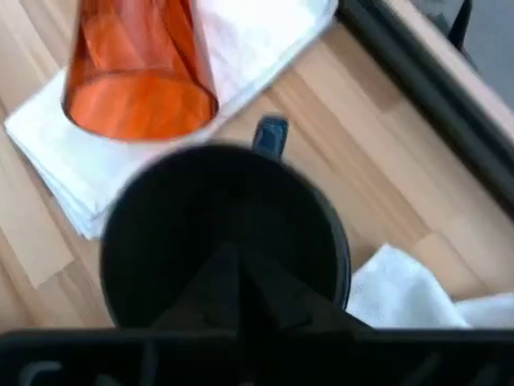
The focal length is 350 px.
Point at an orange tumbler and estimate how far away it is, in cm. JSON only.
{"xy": [136, 64], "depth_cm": 16.9}
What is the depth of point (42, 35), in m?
0.283
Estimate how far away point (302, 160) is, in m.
0.236
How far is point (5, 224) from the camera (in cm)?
27.7
